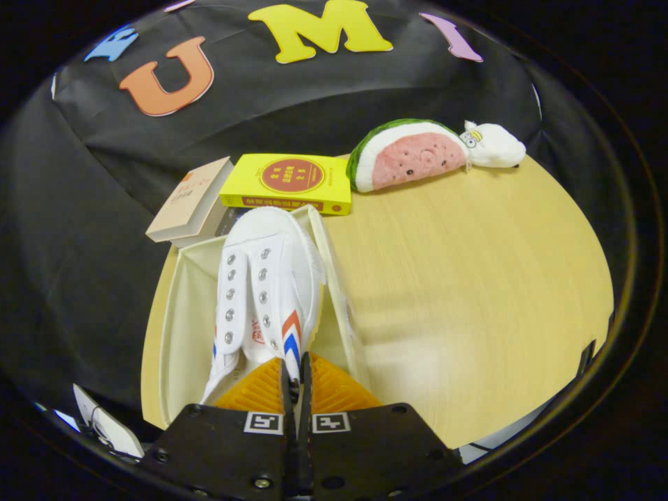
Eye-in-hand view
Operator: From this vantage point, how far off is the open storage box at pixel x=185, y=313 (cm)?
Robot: 20.6 cm.
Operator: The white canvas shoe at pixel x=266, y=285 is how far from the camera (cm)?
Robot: 14.2 cm.
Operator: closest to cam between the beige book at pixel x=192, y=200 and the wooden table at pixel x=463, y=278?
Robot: The wooden table.
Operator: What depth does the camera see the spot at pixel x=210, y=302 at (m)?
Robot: 0.252 m.
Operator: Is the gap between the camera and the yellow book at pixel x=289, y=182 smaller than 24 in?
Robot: Yes.
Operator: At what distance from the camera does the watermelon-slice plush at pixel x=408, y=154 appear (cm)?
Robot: 38.2 cm.
